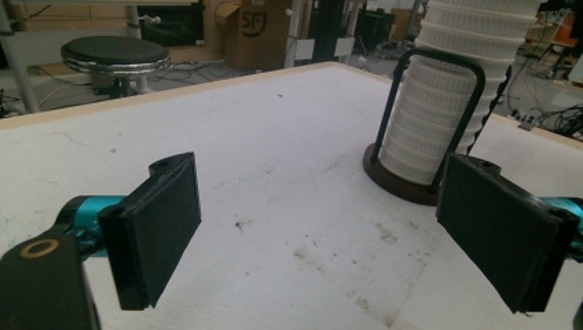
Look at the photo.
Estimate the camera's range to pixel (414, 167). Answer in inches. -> 10.9 inches
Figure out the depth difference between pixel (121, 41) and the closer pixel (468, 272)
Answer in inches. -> 33.4 inches
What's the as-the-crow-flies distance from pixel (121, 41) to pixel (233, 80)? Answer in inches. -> 32.3 inches
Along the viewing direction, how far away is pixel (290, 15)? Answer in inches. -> 84.7 inches
